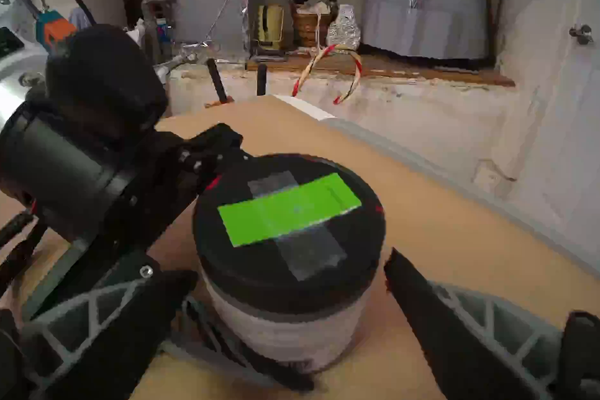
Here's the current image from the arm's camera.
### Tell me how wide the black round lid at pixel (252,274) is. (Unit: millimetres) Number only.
69

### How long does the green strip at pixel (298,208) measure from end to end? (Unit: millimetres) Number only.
51

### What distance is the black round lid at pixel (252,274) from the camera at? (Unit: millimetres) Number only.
98

